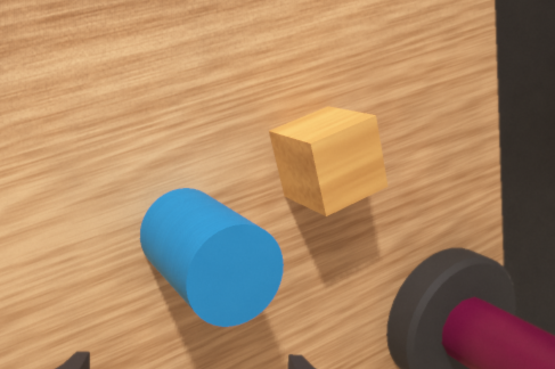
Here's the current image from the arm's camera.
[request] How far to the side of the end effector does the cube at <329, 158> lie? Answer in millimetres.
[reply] 63 millimetres right.
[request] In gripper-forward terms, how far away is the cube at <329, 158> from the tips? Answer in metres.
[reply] 0.110 metres.
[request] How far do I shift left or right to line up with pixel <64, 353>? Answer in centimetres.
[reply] 6.0 centimetres left.
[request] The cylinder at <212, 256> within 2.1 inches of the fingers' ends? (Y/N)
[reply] N.
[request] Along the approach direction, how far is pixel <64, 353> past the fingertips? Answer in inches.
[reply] 4.6 inches.
